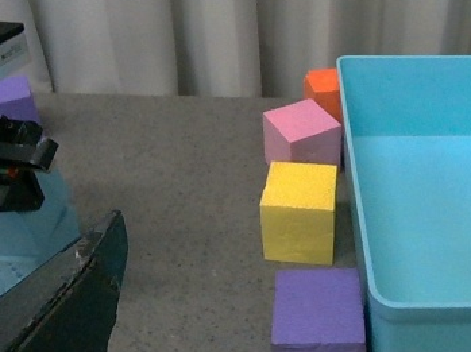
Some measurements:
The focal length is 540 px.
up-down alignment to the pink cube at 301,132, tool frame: 21.6 cm down
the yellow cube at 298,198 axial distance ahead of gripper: 26.2 cm
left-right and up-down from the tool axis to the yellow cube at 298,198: 0.4 cm to the left, then 21.3 cm down
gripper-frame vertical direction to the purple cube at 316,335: down
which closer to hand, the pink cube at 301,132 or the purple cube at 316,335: the purple cube
